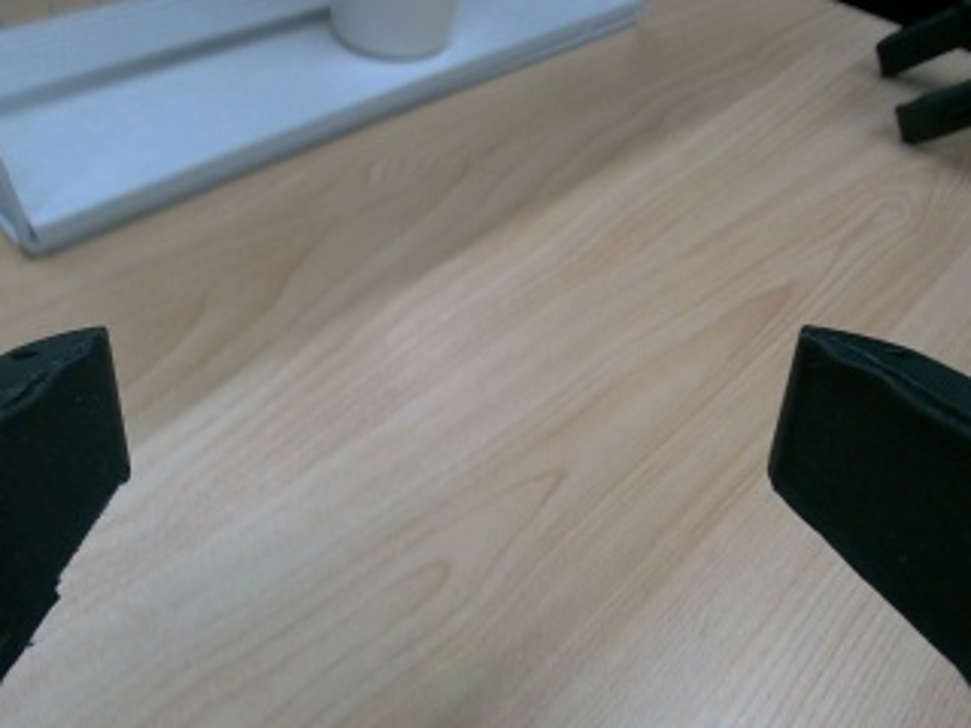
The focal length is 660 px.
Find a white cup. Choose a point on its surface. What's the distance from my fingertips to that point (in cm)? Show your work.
Where the fingertips would meet: at (460, 402), depth ≈ 11.2 cm
White cup: at (389, 28), depth ≈ 31.6 cm
Ahead = object depth - fingertip depth = 31.6 - 11.2 = 20.4 cm
Right of the fingertips ≈ -1.4 cm
Down from the fingertips ≈ -16.8 cm
Total distance = sqrt(ahead^2 + right^2 + down^2) = sqrt(20.4^2 + (-1.4)^2 + (-16.8)^2) = 26.5 cm
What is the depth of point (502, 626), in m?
0.17
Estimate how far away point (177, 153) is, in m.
0.27
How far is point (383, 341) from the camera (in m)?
0.23
